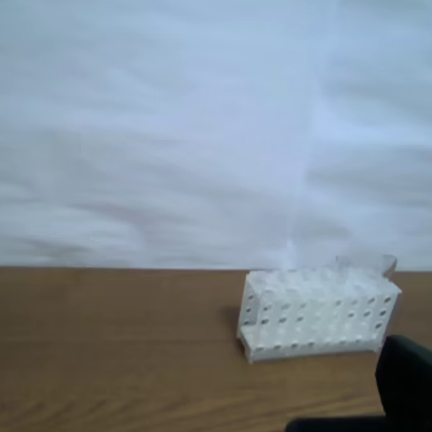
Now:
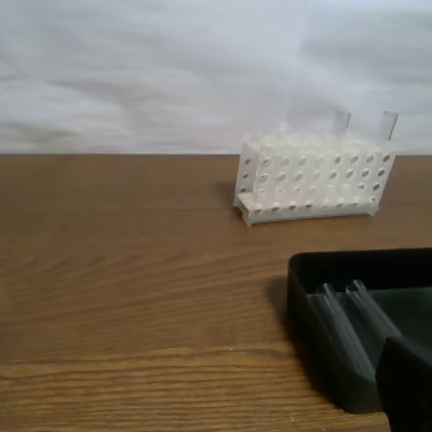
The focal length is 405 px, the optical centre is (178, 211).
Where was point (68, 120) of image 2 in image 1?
[81, 237]
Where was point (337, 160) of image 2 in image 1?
[338, 303]
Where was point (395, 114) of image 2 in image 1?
[397, 234]
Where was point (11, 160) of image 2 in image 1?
[25, 275]
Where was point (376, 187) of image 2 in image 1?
[378, 326]
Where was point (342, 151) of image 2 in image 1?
[343, 295]
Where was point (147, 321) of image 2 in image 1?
out of view
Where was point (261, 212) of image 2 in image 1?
[263, 350]
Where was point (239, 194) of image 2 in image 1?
[242, 326]
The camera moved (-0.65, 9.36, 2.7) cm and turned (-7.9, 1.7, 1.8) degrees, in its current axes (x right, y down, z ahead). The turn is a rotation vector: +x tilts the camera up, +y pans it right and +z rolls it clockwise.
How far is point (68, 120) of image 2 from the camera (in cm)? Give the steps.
Same point in image 1: (81, 237)
Lens distortion: small
Corrected for the turn = (81, 237) rotated by (7.9, -1.7, -1.8) degrees = (68, 184)
Disparity in y = 184 − 120 = 64 px
Pixels from centre = 184 − 211 = -27 px
Depth = (focal length × move down − pixels from centre × move ahead) / disparity = (405 × 9.36 − (-27) × 2.7) / 64 = (3790.8 − (-72.9)) / 64 = 3863.7 / 64 = 60.4 cm
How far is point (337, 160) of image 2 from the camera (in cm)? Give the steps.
Same point in image 1: (338, 303)
Lens distortion: small
Corrected for the turn = (338, 303) rotated by (7.9, -1.7, -1.8) degrees = (323, 240)
Disparity in y = 240 − 160 = 80 px
Pixels from centre = 240 − 211 = 29 px
Depth = (focal length × move down − pixels from centre × move ahead) / disparity = (405 × 9.36 − 29 × 2.7) / 80 = (3790.8 − 78.3) / 80 = 3712.5 / 80 = 46.4 cm
